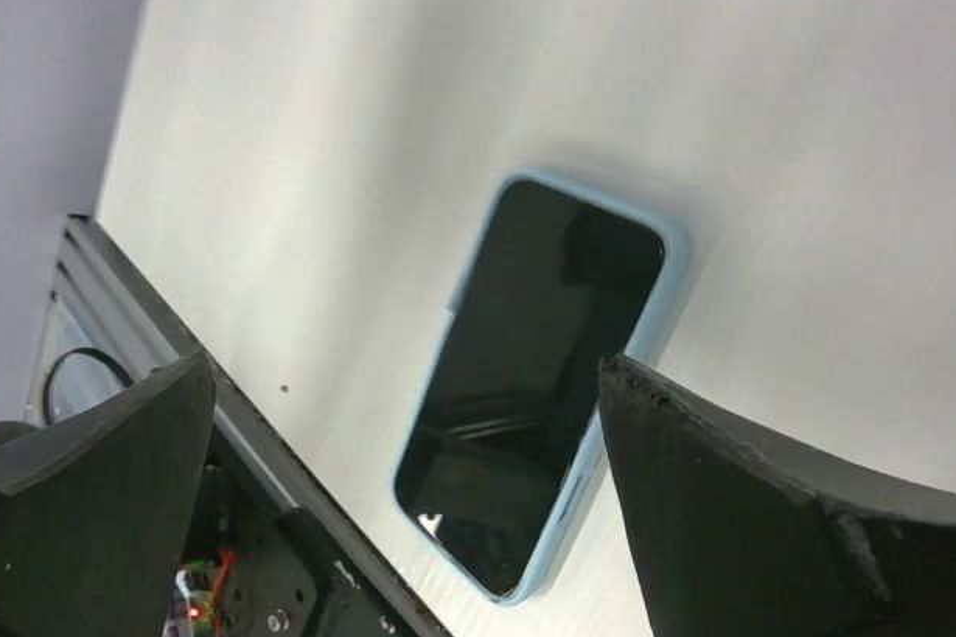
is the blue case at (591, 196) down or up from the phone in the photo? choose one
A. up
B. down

A. up

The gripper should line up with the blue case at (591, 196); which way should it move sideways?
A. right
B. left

A. right

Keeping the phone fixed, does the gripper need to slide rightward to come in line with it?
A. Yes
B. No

A. Yes

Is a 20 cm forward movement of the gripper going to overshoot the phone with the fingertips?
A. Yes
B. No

A. Yes

